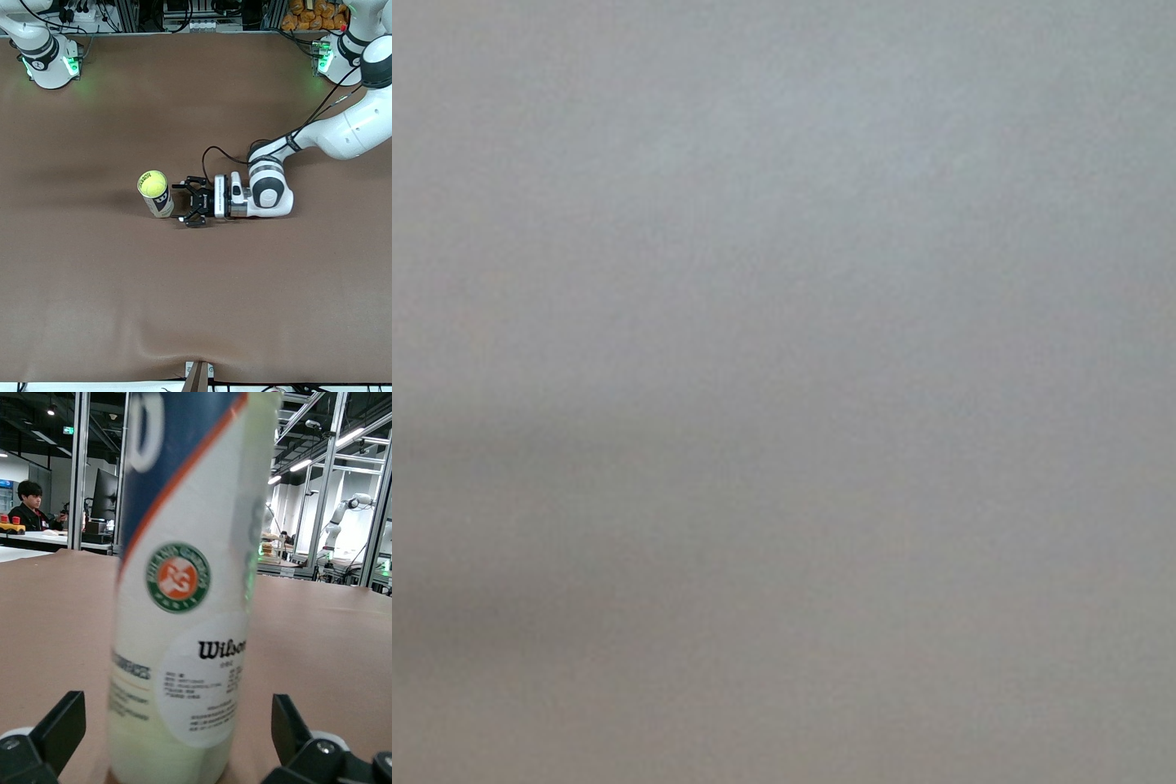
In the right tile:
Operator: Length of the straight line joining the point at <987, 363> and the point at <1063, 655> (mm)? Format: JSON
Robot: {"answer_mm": 163}
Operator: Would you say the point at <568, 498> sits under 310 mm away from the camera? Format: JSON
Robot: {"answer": false}
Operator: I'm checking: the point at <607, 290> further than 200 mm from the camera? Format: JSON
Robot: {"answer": true}
